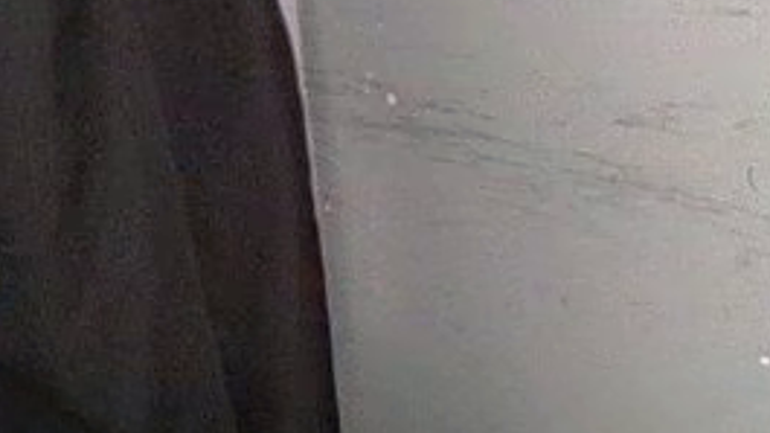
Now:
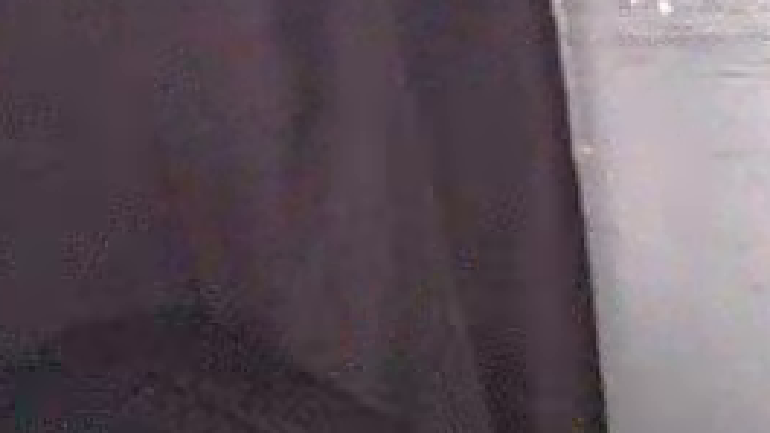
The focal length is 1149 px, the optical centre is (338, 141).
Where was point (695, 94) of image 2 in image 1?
[414, 172]
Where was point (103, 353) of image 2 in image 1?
out of view
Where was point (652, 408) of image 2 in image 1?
[376, 425]
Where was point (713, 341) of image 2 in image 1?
[425, 373]
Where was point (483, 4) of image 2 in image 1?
[240, 85]
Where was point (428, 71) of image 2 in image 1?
[190, 140]
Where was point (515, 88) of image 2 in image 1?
[266, 158]
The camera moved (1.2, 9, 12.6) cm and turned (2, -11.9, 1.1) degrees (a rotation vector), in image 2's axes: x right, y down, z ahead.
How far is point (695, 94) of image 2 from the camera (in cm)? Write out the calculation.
Match in image 1: (414, 172)
Lens distortion: small
Without the rotation = (414, 172) rotated by (-2, 11.9, -1.1) degrees = (662, 210)
Shift in y = 210 - 94 = 116 px
Pixels from centre = 210 - 141 = 69 px
Depth = (focal length * move down - pixels from centre * move ahead) / shift = (1149 * 9 - 69 * 12.6) / 116 = (10341 - 869.4) / 116 = 9471.6 / 116 = 81.7 cm
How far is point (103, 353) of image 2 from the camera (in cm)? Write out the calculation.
Match in image 1: out of view, so can't triangulate
Estimated depth: about 83.3 cm
